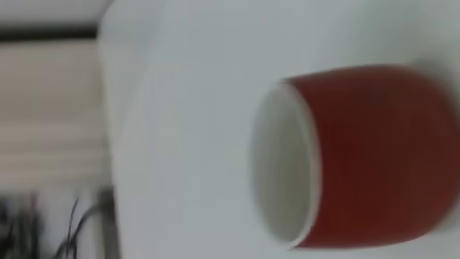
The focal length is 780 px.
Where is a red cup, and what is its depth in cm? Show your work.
Location: (358, 148)
Endpoints: (348, 68), (368, 245)
Size in pixels = sqrt((368 - 348)^2 + (245 - 68)^2) = 178 px
Actual size: about 8.6 cm
Depth = focal length * actual size / size in pixels = 780 * 8.6 / 178 = 37.7 cm
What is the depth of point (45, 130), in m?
0.921
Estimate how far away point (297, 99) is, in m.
0.352
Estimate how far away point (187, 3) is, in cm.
70.5
